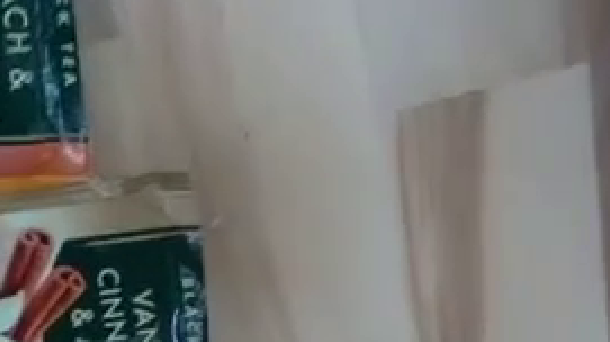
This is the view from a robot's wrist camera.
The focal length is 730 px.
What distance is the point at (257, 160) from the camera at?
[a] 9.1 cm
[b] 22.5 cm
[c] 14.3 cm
[c]
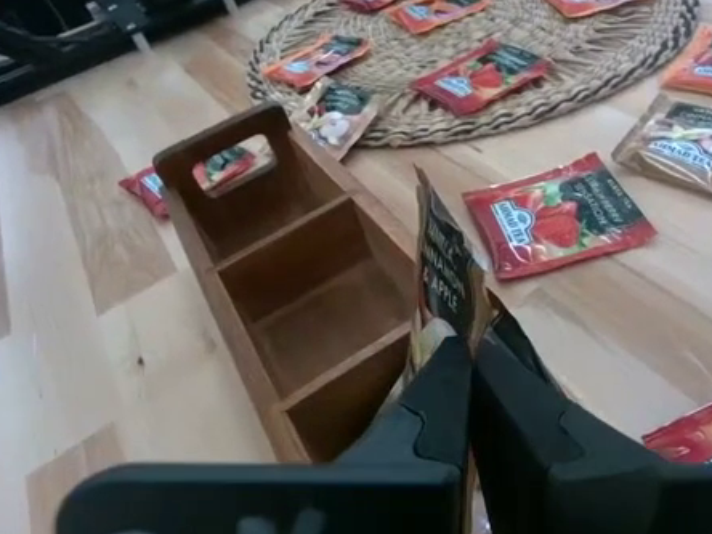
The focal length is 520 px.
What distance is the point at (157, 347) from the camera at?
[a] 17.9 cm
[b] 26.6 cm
[b]
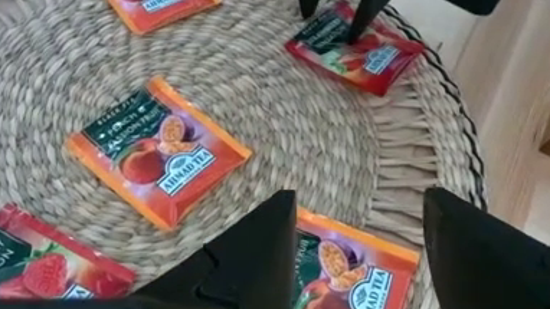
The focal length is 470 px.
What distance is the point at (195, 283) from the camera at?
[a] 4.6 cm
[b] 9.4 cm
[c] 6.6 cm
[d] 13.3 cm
[c]
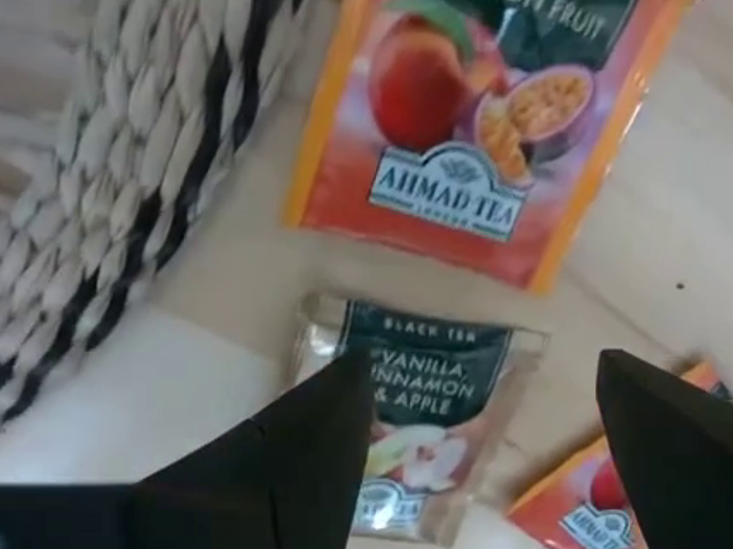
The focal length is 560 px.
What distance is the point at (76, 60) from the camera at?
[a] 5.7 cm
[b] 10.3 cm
[b]
